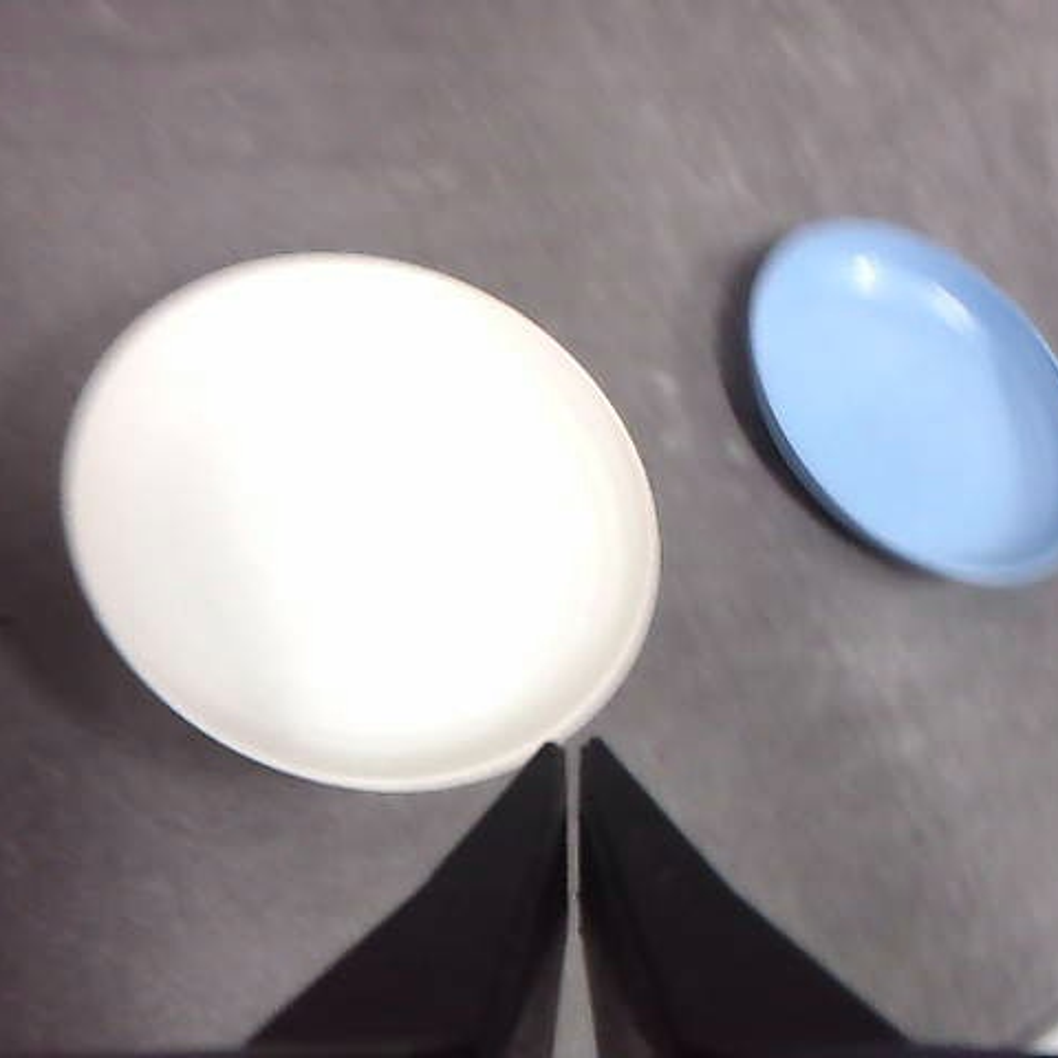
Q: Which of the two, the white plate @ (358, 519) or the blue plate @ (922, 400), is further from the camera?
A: the blue plate
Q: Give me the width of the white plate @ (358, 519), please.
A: 202 mm
